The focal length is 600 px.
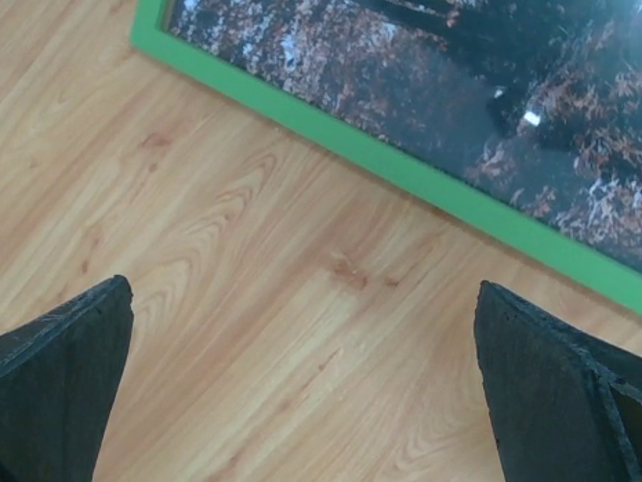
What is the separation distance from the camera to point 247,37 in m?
0.427

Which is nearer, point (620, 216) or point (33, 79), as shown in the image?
point (620, 216)

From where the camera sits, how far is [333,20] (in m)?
0.400

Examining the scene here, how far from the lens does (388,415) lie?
15.97 inches

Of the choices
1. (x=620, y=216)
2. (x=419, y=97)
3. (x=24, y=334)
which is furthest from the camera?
(x=419, y=97)

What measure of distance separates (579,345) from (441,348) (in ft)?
0.996

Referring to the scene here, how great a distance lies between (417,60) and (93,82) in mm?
266

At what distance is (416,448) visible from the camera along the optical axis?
0.400m

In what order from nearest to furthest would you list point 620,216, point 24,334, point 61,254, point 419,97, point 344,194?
point 24,334
point 620,216
point 419,97
point 344,194
point 61,254

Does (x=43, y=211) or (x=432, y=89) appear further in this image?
(x=43, y=211)

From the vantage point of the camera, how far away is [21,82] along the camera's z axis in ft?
1.622

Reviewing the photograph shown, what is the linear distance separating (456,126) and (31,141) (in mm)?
344

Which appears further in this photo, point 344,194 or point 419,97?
point 344,194

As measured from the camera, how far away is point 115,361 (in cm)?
13.7

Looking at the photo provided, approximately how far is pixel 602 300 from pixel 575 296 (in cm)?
1.6

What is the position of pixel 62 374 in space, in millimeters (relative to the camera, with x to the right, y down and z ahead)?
(-46, 24, 106)

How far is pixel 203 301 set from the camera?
442mm

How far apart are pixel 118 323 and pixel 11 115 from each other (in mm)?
435

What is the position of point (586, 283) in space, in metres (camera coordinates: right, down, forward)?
(0.164, 0.026, 0.374)

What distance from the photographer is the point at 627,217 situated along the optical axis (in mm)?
359

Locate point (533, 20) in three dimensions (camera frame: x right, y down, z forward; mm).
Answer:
(126, -131, 352)

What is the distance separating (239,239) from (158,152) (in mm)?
97

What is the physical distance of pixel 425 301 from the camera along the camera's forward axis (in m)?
0.405
